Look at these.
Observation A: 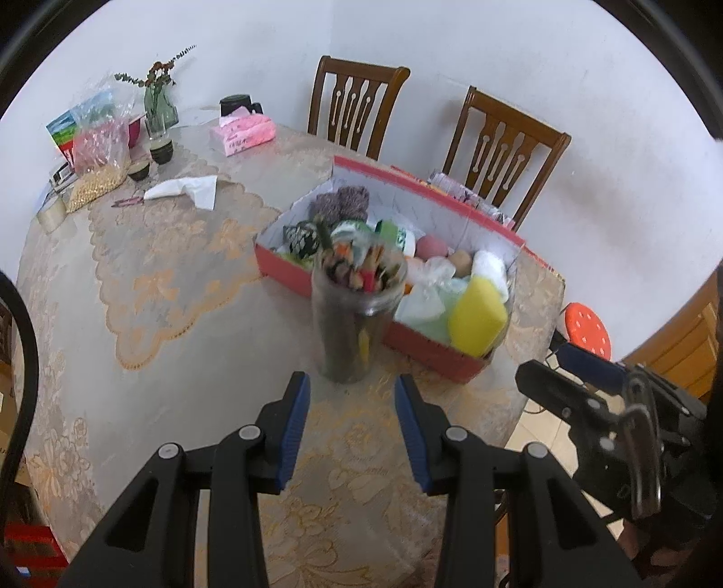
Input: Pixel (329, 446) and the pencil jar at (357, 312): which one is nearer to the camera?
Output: pencil jar at (357, 312)
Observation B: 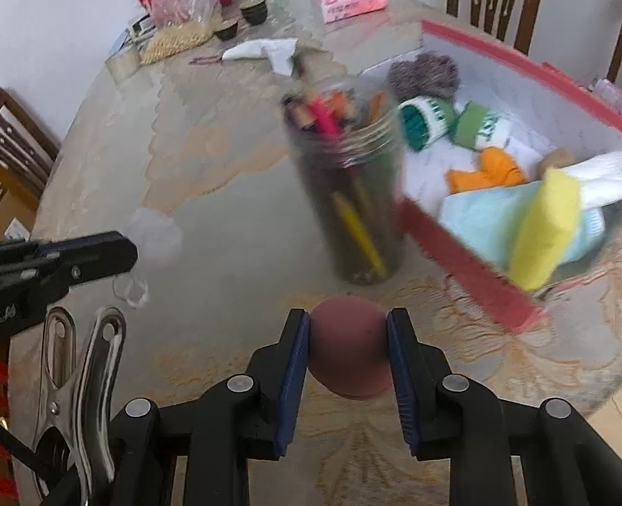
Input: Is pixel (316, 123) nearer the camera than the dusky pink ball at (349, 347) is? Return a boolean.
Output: False
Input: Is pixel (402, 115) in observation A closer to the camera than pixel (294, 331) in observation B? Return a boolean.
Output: False
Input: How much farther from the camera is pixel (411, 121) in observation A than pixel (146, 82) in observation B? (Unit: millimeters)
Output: 424
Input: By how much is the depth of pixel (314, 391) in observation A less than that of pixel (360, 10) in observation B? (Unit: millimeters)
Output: 290
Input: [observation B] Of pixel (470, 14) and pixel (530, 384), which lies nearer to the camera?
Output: pixel (530, 384)
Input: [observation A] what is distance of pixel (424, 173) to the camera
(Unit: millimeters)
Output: 1159
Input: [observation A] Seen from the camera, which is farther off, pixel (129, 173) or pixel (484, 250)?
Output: pixel (129, 173)
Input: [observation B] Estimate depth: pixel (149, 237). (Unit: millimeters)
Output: 173
